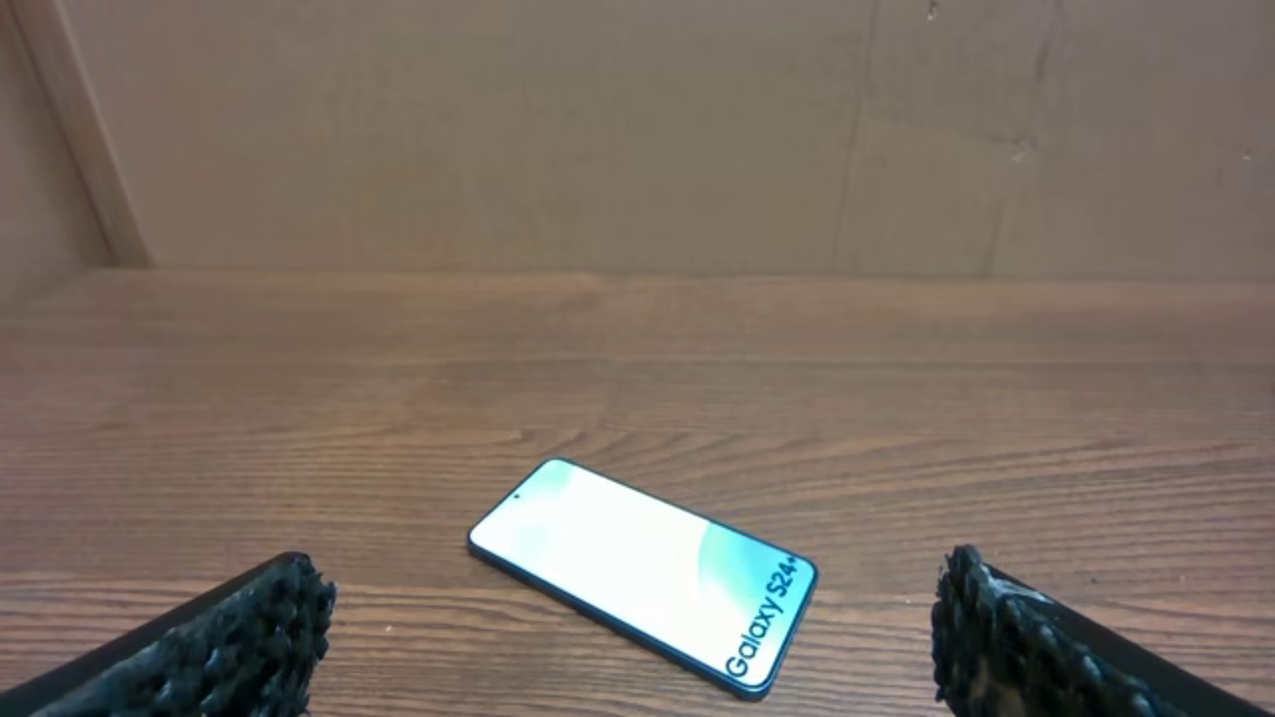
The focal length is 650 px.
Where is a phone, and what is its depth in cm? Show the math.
Position in the image: (674, 578)
Edge pixels: (497, 506), (792, 636)
Apparent span = √((792 − 497)² + (636 − 506)²) = 322 px
Physical span ≈ 15.7 cm
Distance from the camera = focal length × physical span / apparent span = 650 × 15.7 / 322 = 31.7 cm
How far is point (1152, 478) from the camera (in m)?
0.36
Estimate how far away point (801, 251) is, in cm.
61.1
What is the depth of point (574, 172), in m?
0.58
